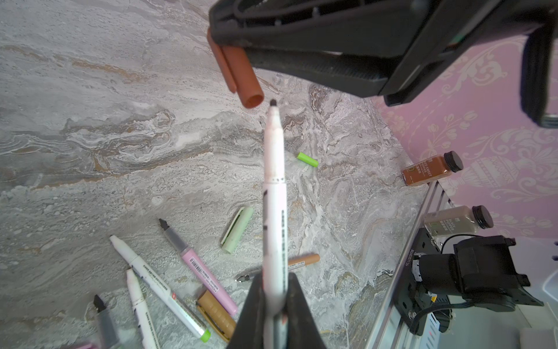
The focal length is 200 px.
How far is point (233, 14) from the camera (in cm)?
8.5
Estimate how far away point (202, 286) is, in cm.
21.0
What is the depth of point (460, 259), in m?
0.314
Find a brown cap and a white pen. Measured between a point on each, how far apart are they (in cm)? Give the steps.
Brown cap: pixel (241, 72), depth ≈ 8.6 cm
White pen: pixel (274, 197), depth ≈ 7.9 cm
Offset in the image plane ≈ 5.2 cm
Depth offset = 8.6 - 7.9 = 0.7 cm
Straight-line distance = sqrt(offset in the image plane^2 + depth offset^2) = sqrt(5.2^2 + 0.7^2) = 5.2 cm
